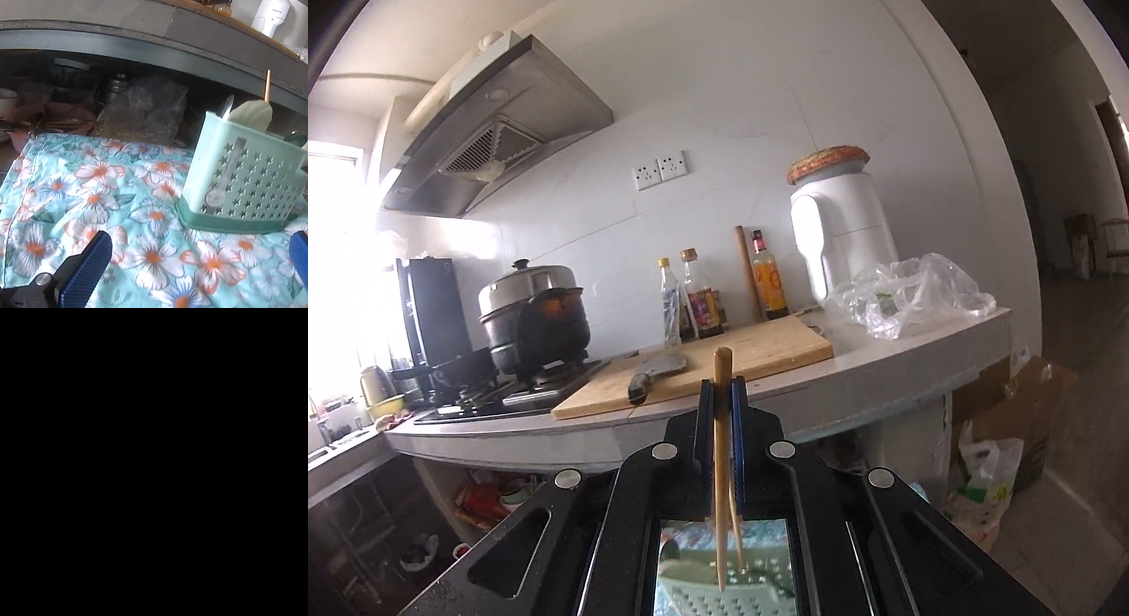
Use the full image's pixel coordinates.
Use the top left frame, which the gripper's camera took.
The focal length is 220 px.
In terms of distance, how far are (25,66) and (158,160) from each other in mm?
659

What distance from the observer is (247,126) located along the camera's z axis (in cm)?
23.0

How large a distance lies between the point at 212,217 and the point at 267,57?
0.994ft

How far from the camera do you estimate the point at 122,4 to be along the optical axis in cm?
27.7

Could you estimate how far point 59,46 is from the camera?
1.092 ft

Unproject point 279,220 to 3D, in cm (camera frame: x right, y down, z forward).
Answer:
(19.1, 10.2, 28.7)

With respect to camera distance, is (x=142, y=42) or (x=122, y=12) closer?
(x=122, y=12)

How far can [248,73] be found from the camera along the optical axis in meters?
0.379

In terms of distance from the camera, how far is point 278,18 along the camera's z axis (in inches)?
21.67

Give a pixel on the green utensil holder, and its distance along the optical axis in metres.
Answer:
(241, 180), 0.244 metres

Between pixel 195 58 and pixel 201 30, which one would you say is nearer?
pixel 201 30

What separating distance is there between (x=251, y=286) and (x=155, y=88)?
0.499 m

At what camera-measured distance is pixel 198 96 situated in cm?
72.9

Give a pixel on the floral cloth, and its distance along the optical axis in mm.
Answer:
(84, 191), 279 mm

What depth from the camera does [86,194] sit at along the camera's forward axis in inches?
10.82

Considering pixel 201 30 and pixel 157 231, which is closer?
pixel 157 231

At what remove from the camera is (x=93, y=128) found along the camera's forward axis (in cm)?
57.7

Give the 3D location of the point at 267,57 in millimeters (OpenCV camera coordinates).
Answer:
(199, -186, 339)

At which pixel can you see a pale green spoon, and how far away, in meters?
[253,114], 0.222 meters

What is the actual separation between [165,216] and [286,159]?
6.75 inches
